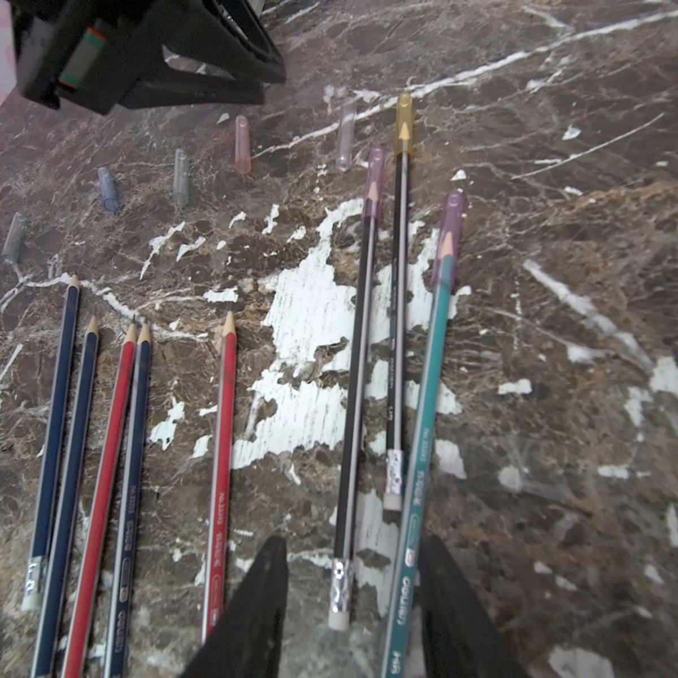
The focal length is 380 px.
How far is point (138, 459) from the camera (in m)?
0.178
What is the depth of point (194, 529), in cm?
16.0
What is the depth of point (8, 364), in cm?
24.6
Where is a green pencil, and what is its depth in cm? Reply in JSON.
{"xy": [444, 272], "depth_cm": 16.0}
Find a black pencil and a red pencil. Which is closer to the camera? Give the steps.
Black pencil: pixel (60, 385), depth ≈ 21.3 cm
Red pencil: pixel (101, 500), depth ≈ 17.2 cm
Compare the depths: 17.2 < 21.3
Answer: red pencil
